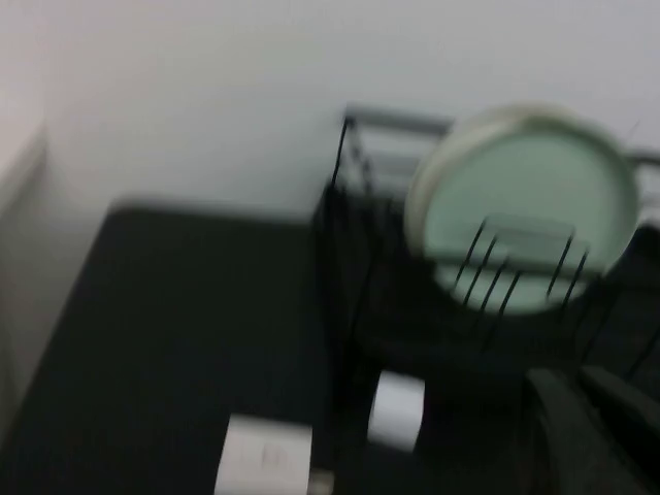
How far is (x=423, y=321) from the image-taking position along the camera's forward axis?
580 mm

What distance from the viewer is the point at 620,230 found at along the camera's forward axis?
56.8 centimetres

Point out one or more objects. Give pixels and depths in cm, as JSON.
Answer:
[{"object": "plate", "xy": [526, 211], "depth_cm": 58.1}]

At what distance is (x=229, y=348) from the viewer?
20.61 inches

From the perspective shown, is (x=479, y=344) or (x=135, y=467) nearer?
(x=135, y=467)

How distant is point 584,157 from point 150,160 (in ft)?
1.490

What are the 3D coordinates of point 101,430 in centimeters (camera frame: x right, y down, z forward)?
(-15.2, 11.8, 42.3)

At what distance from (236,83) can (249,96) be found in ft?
0.062

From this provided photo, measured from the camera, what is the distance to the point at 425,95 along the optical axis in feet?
2.245

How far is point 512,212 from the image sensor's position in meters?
0.580

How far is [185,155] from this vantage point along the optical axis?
70.7cm

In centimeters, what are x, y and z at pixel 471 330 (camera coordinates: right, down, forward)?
(13.5, 7.0, 58.1)

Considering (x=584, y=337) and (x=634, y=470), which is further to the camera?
(x=584, y=337)

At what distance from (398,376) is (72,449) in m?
0.244

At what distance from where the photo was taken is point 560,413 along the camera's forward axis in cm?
9.1

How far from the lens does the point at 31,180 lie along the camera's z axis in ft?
2.329

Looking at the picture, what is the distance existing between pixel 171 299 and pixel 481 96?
397mm
